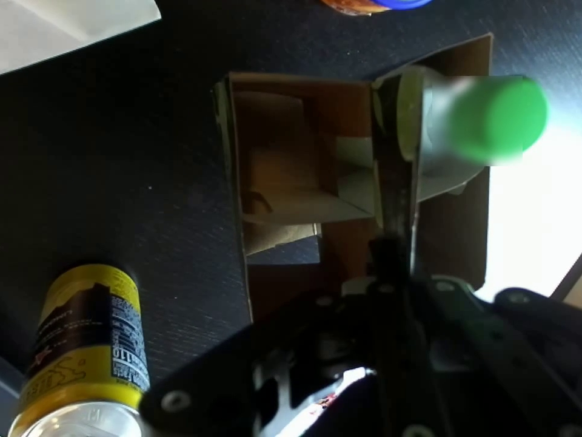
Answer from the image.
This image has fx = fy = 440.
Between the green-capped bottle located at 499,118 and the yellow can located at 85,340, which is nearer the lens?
The green-capped bottle is the nearer one.
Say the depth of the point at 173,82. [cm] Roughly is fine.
Approximately 29 cm.
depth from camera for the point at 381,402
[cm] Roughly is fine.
The point at 381,402 sits about 8 cm away.
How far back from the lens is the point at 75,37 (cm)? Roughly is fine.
Close to 26 cm.
